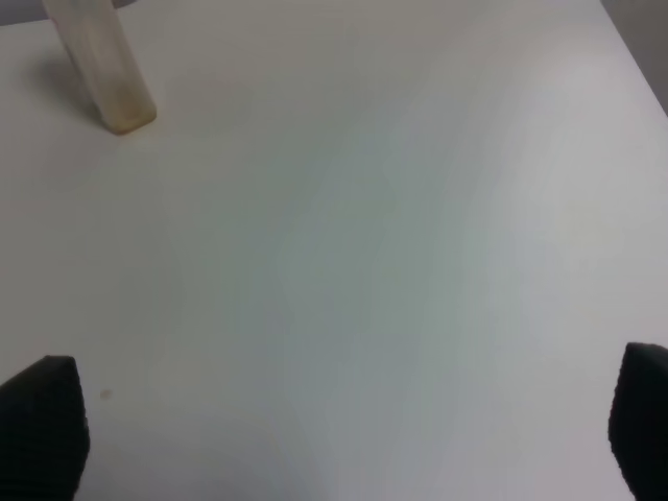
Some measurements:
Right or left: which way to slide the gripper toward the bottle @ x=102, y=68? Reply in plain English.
The bottle @ x=102, y=68? left.

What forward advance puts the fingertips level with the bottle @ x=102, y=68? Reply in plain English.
38.2 centimetres ahead.

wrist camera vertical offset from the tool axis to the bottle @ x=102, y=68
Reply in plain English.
Should be 2.3 centimetres up.

